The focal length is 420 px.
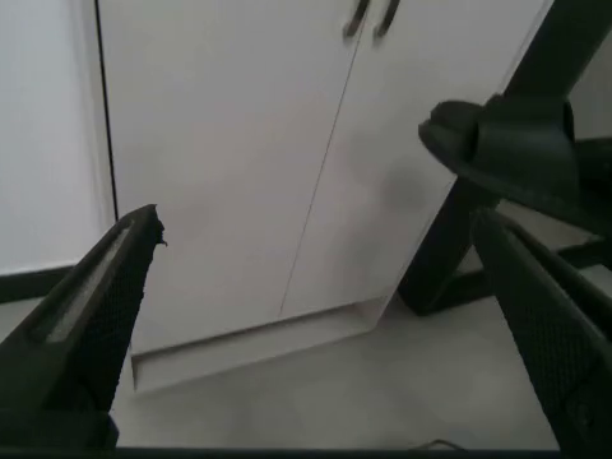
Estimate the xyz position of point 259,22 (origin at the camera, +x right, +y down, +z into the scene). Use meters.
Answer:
(-0.037, -0.161, 0.323)

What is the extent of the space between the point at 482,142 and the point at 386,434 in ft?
1.86

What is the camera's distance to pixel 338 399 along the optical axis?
2.310 feet

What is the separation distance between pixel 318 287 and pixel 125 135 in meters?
0.38

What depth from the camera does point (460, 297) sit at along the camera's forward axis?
93.3 cm

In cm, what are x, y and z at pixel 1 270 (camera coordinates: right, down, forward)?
(-46.4, 6.3, 60.2)

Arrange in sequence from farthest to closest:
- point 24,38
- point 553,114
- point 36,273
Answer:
point 36,273 → point 24,38 → point 553,114

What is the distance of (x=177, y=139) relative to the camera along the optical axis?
35.1 centimetres

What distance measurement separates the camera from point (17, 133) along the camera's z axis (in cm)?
49.6

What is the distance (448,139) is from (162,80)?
0.708ft

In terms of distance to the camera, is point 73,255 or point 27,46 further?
point 73,255

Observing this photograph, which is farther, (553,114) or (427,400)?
(427,400)

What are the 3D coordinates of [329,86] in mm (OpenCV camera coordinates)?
(21, -135, 396)

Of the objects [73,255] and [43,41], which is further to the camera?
[73,255]

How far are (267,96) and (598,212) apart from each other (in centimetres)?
26.5

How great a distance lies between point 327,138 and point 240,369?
44.0cm

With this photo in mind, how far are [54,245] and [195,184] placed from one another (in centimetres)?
37.0

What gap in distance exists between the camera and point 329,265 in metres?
0.60

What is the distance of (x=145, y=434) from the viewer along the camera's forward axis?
1.902ft

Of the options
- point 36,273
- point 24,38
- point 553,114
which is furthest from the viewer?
point 36,273

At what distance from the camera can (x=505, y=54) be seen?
1.591ft

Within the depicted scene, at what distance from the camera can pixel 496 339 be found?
2.927ft

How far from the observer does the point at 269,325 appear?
29.20 inches
